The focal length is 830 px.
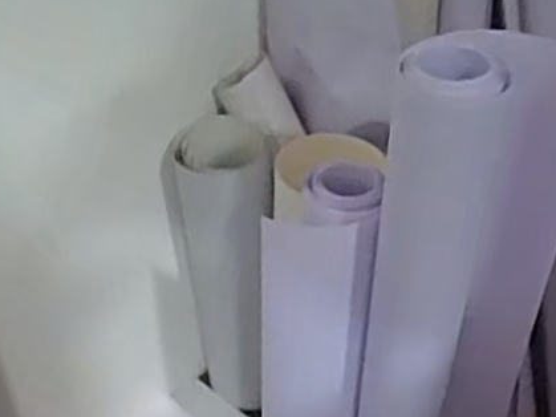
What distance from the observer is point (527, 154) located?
0.530 m

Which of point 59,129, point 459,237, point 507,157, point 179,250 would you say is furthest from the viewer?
point 179,250

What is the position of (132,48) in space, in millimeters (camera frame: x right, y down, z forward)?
(-115, -125, 654)

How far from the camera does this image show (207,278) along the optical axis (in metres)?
0.775

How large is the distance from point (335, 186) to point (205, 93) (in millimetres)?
186

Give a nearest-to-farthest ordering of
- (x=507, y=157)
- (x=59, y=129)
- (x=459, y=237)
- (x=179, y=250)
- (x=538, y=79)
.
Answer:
1. (x=538, y=79)
2. (x=507, y=157)
3. (x=459, y=237)
4. (x=59, y=129)
5. (x=179, y=250)

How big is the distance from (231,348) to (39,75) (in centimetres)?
34.1

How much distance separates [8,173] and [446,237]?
13.54 inches

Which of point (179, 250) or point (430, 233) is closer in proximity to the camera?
point (430, 233)

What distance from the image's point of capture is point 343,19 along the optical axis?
2.267 feet

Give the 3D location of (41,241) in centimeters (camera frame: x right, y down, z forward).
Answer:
(-20.0, 2.7, 69.6)

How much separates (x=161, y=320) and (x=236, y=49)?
268 millimetres

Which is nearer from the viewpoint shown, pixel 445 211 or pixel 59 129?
pixel 445 211

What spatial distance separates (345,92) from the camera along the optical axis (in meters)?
0.707

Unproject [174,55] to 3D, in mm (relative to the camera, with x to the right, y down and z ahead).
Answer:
(-84, -123, 674)

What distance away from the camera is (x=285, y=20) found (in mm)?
686

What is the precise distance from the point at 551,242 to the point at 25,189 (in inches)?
15.95

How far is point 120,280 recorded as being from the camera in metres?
0.738

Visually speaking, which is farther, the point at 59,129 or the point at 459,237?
the point at 59,129

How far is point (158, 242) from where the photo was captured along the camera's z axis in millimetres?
731

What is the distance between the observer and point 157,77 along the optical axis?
0.679 m

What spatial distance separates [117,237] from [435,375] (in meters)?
0.290

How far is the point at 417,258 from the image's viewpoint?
0.614 metres
